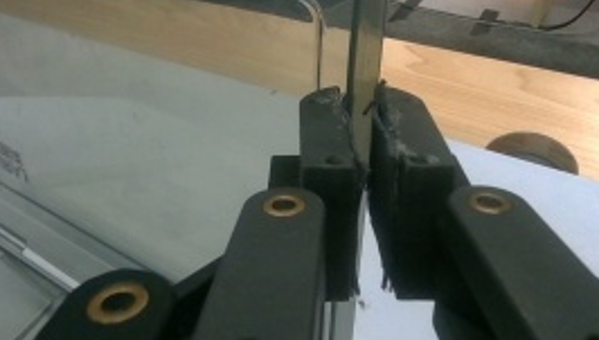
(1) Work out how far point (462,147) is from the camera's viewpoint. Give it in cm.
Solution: roughly 25.4 centimetres
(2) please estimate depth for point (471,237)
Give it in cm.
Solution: roughly 6.6 centimetres
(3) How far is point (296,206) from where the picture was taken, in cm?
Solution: roughly 7.3 centimetres
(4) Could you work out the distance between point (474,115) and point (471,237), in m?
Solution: roughly 0.249 metres
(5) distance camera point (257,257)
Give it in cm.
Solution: roughly 6.2 centimetres
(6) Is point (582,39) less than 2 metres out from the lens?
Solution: yes
